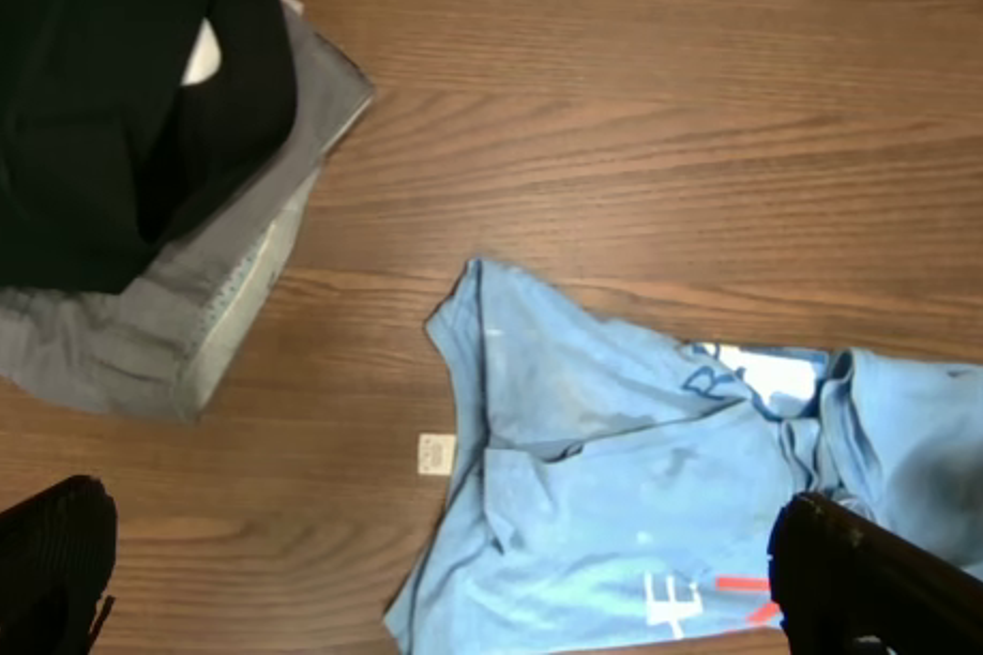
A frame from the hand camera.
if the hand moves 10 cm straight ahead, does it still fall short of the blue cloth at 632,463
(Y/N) Y
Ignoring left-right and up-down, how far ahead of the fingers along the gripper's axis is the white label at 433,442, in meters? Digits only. 0.284
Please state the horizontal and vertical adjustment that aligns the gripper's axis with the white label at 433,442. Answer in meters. 0.009 to the left, 0.225 down
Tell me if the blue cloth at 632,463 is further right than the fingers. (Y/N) Y
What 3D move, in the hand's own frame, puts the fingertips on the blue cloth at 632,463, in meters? 0.113 to the right, 0.220 down, 0.258 forward
